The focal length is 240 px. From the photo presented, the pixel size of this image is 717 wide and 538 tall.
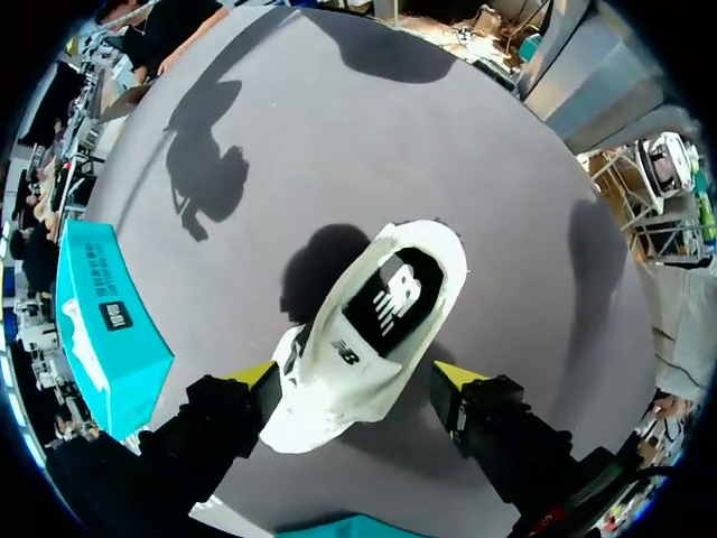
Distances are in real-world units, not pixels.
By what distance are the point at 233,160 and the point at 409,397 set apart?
36.8 cm

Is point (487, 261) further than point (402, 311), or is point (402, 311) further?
point (487, 261)

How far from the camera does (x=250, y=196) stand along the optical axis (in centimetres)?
25.7

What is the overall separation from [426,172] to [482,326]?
17.8 centimetres

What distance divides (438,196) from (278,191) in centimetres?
17.9

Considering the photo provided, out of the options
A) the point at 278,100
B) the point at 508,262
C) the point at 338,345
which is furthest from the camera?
the point at 278,100

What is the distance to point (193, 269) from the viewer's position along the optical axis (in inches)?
10.66

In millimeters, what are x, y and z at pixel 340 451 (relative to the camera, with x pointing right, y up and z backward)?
(-22, -234, -250)

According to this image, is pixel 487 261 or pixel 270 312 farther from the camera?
pixel 270 312

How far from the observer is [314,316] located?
25.0 cm

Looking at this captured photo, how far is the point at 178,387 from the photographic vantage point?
284 millimetres

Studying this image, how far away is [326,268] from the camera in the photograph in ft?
0.811

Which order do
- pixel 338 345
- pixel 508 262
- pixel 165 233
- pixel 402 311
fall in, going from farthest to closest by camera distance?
pixel 165 233 > pixel 508 262 > pixel 402 311 > pixel 338 345

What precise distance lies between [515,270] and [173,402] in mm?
572

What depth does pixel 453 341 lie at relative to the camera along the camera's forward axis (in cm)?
23.2

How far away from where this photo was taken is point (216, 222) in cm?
26.4

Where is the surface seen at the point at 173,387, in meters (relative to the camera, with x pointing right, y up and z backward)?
(-0.320, -0.197, -0.286)

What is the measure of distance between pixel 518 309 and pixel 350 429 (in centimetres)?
24.5

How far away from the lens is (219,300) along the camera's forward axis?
10.46 inches

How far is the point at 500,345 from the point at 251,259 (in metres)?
0.304

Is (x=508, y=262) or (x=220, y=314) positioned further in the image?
(x=220, y=314)

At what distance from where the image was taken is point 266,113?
9.99 inches

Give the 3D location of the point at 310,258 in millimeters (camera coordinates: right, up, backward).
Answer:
(-48, 17, -249)
